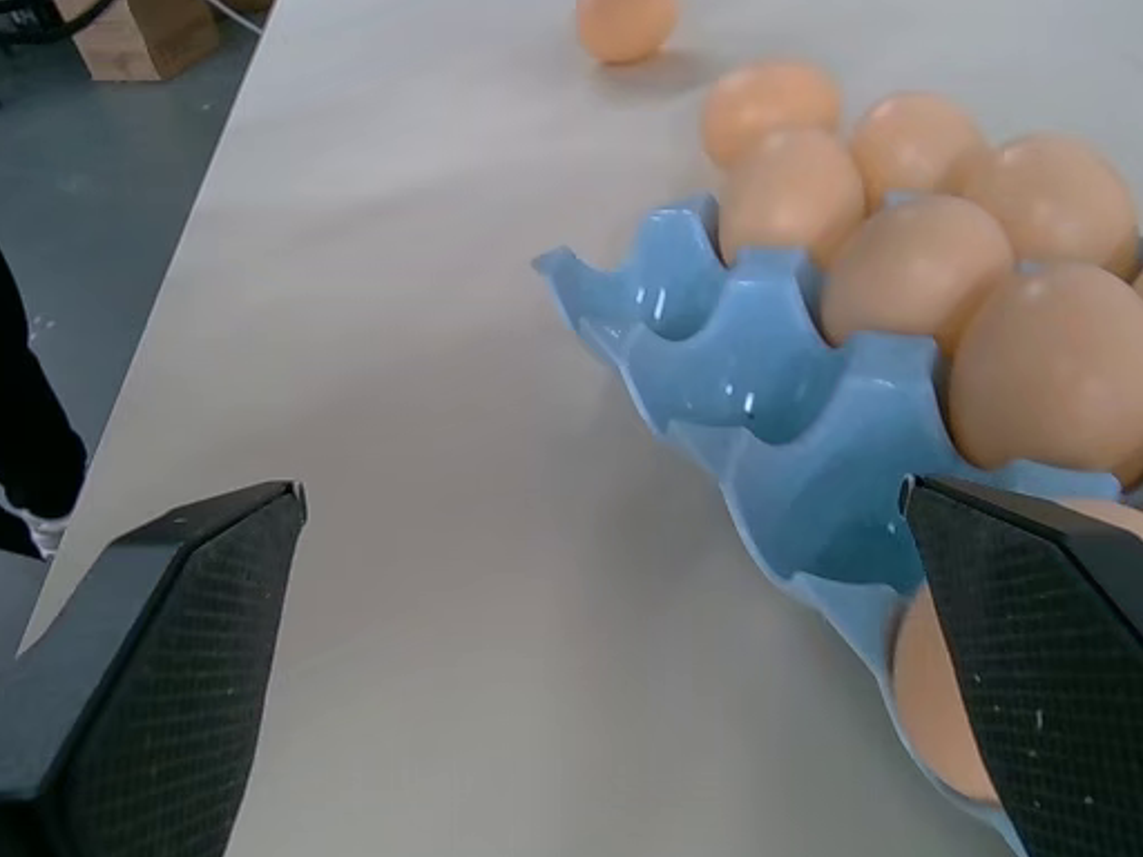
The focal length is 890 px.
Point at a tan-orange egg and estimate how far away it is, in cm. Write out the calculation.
Pixel: (771, 97)
Edges: (702, 129), (835, 82)
Apparent size = sqrt((835 - 702)**2 + (129 - 82)**2) = 141 px
True size ~ 4.8 cm
Depth = focal length * true size / apparent size = 890 * 4.8 / 141 = 30.3 cm
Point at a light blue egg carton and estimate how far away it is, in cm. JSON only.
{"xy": [811, 431], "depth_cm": 17.3}
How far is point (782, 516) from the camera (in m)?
0.173
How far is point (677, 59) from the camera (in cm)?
40.4
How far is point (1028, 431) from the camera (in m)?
0.168
